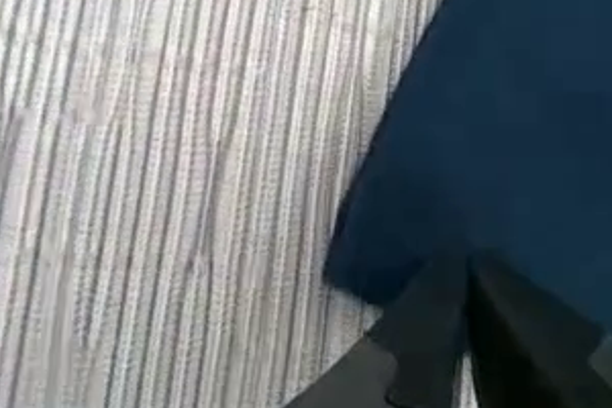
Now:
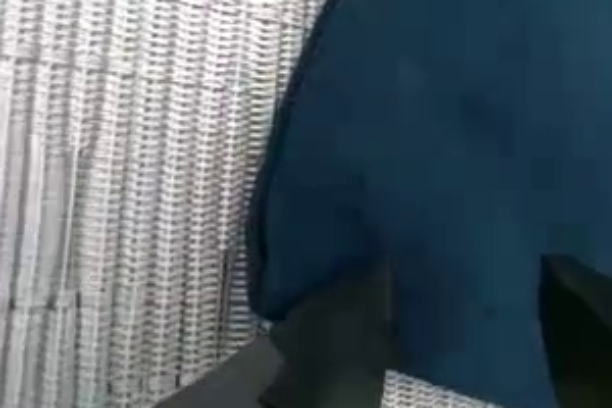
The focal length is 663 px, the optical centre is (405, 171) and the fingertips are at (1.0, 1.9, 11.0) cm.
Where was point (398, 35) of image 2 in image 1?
[501, 49]
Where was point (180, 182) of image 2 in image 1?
[299, 172]
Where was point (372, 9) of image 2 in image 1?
[470, 26]
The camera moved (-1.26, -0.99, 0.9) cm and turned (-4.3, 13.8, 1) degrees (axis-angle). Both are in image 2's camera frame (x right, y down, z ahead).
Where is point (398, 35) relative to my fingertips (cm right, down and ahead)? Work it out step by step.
In image 1: (501, 49)
Lens distortion: small
Corrected for the turn = (501, 49) rotated by (4.3, -13.8, -1) degrees = (338, -3)
Disparity in x = 338 − 398 = -60 px
Pixels from centre = 338 − 405 = -67 px
Depth = (focal length × move right − pixels from centre × move ahead) ÷ disparity = (663 × (-1.26) − (-67) × 0.9) ÷ (-60) = (-835.38 − (-60.3)) ÷ (-60) = -775.08 ÷ (-60) = 12.9 cm
Right of the camera = (x − centre x) × depth ÷ focal length = (398 − 405) × 12.9 ÷ 663 = -0.1 cm
Down from the camera = (y − centre y) × depth ÷ focal length = (35 − 171) × 12.9 ÷ 663 = -2.6 cm
Offset = (right, down, depth) − fingertips = (-0.1, -2.6, 12.9) − (1.0, 1.9, 11.0) = (-1.1, -4.5, 1.9) cm
If I closed now, would that point be between the fingertips? no
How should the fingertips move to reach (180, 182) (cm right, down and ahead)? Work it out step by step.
In image 1: (299, 172)
Lens distortion: small
Corrected for the turn = (299, 172) rotated by (4.3, -13.8, -1) degrees = (124, 124)
Disparity in y = 124 − 182 = -58 px
Pixels from centre = 124 − 171 = -47 px
Depth = (focal length × move down − pixels from centre × move ahead) ÷ disparity = (663 × (-0.99) − (-47) × 0.9) ÷ (-58) = (-656.37 − (-42.3)) ÷ (-58) = -614.07 ÷ (-58) = 10.6 cm
Right of the camera = (x − centre x) × depth ÷ focal length = (180 − 405) × 10.6 ÷ 663 = -3.6 cm
Down from the camera = (y − centre y) × depth ÷ focal length = (182 − 171) × 10.6 ÷ 663 = 0.2 cm
Offset = (right, down, depth) − fingertips = (-3.6, 0.2, 10.6) − (1.0, 1.9, 11.0) = (-4.6, -1.7, -0.4) cm
If I closed now, would that point be between the fingertips? maybe
